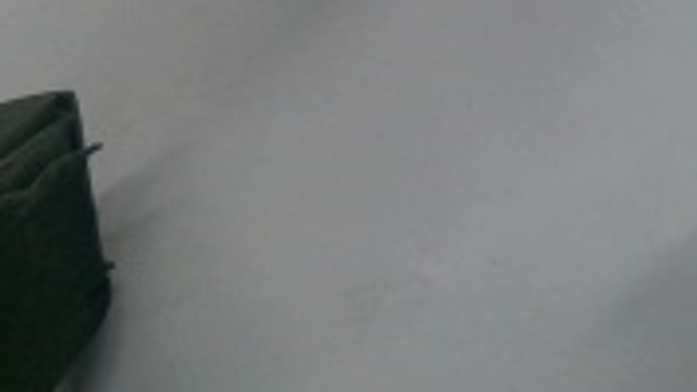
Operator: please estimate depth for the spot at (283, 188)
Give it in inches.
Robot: 4.0 in
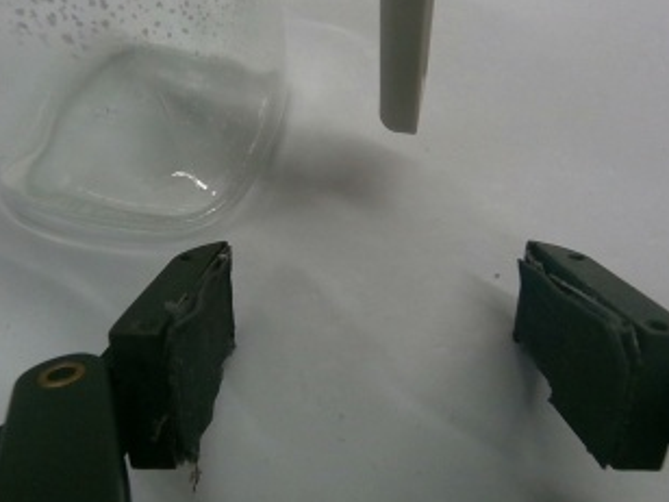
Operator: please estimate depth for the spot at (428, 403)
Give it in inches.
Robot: 3.9 in
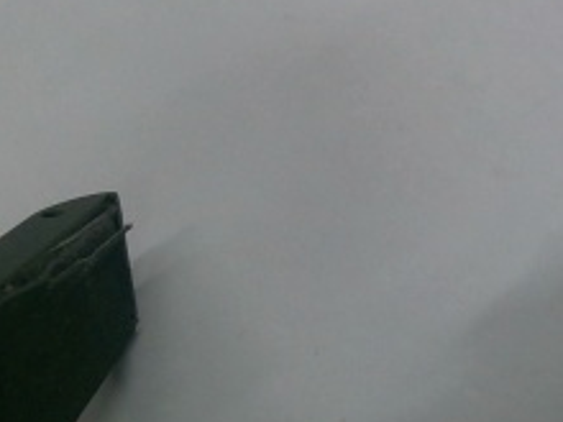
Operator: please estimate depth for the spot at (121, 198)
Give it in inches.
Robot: 4.4 in
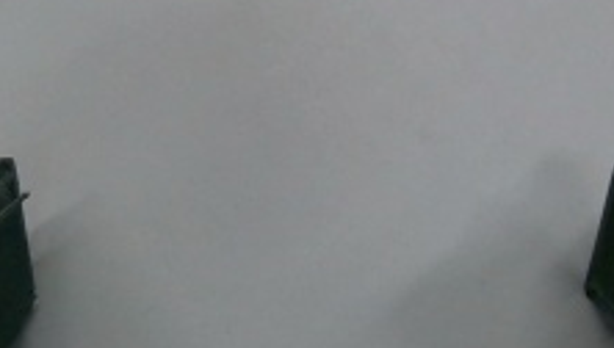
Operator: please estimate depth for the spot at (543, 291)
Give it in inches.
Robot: 3.9 in
